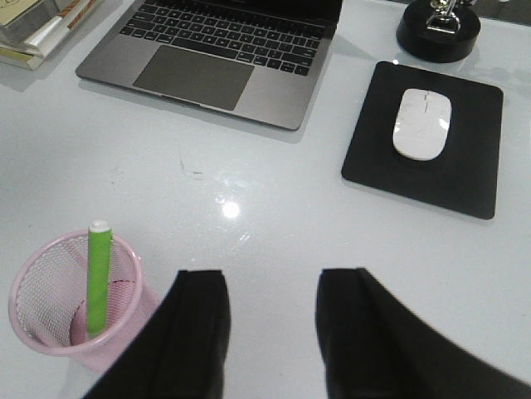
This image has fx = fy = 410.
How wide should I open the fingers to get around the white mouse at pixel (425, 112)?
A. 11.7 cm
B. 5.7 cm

B. 5.7 cm

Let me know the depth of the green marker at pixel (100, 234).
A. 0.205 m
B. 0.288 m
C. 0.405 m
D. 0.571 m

B. 0.288 m

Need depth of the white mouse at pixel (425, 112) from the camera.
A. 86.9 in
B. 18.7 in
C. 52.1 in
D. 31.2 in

B. 18.7 in

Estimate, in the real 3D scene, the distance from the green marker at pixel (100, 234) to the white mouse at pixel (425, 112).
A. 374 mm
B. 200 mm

A. 374 mm

